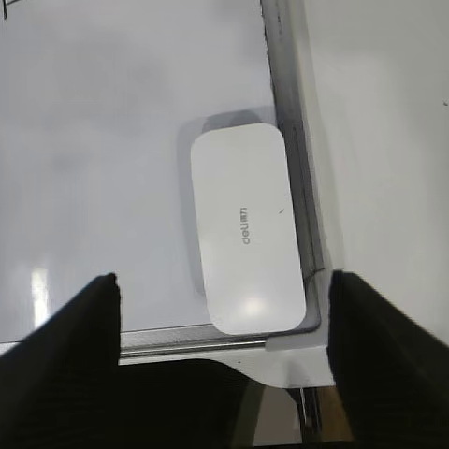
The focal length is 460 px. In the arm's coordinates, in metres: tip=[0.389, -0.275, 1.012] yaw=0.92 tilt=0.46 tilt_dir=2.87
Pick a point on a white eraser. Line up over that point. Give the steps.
White eraser: at (247, 227)
Spot straight below the gripper: (266, 248)
Error right in the picture ≈ -0.012 m
Error up in the picture ≈ 0.012 m
Picture right, in the arm's axes = (cos(yaw), sin(yaw)) = (cos(0.92), sin(0.92)) = (0.606, 0.796)
Picture up, in the arm's axes = (-sin(yaw), cos(yaw)) = (-0.796, 0.606)
Move = error right · picture right + error up · picture up = -0.012 · (0.606, 0.796) + 0.012 · (-0.796, 0.606) = (-0.017, -0.002) m
Goal = tip + move = (0.389, -0.275) + (-0.017, -0.002) = (0.372, -0.277) m
Length of the move = √((-0.017)² + (-0.002)²) = 0.017 m
Lined up before moving (within 0.02 m)? 0.017 < 0.02, so yes
